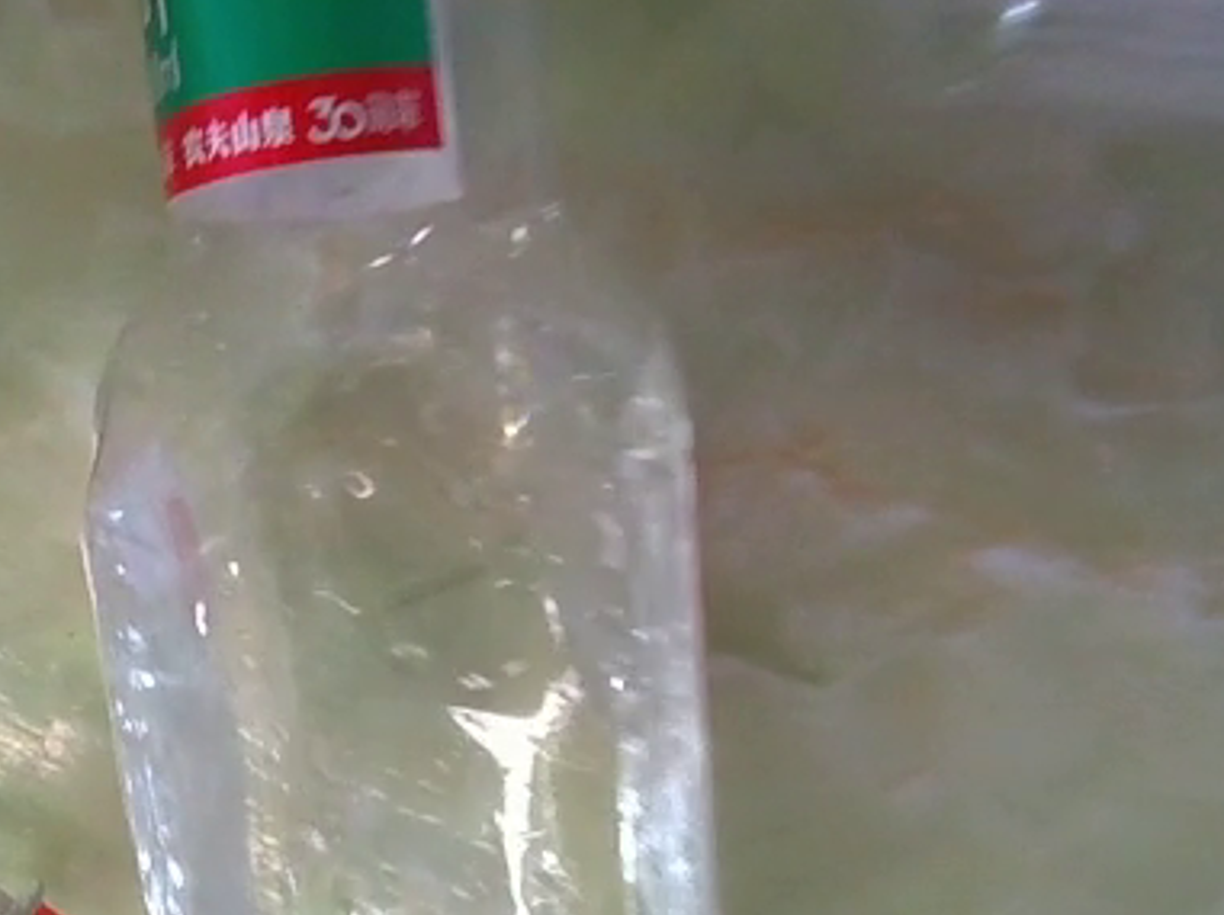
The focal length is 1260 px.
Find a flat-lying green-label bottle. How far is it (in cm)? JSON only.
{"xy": [409, 788], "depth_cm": 18.0}
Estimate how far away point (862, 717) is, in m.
0.18
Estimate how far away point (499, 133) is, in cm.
15.8
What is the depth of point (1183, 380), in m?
0.17
